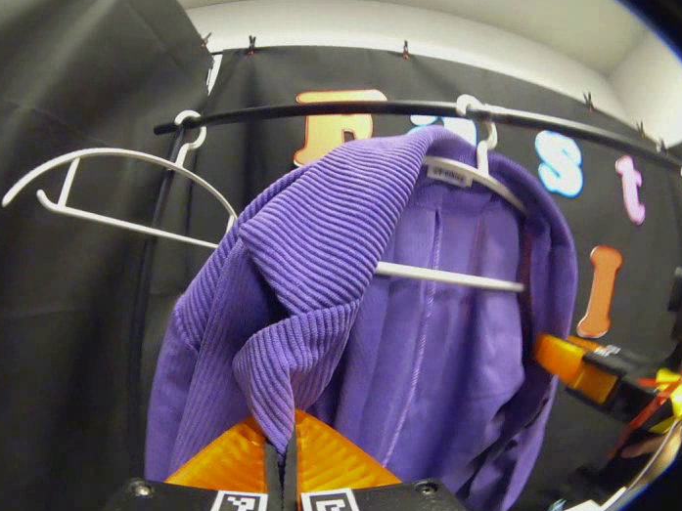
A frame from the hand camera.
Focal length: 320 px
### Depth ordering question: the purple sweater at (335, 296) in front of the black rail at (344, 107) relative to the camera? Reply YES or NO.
YES

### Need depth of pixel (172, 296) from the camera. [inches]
31.7 inches

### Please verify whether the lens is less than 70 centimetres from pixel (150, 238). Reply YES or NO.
YES

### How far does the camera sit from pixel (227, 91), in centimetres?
93.2 centimetres

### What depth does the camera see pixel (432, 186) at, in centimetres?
23.0 centimetres

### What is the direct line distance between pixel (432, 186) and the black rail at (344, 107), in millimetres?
138 millimetres

